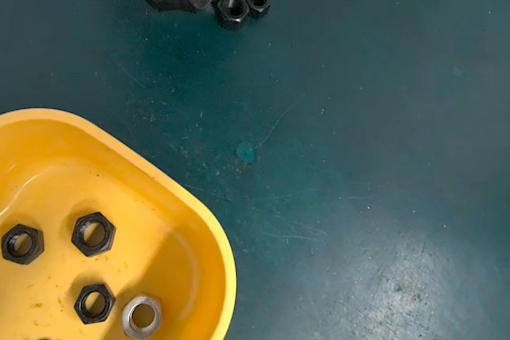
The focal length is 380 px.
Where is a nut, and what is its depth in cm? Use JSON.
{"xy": [22, 240], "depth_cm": 24.0}
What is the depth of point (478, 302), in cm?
29.0
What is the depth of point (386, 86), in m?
0.321
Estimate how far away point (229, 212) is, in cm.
27.2
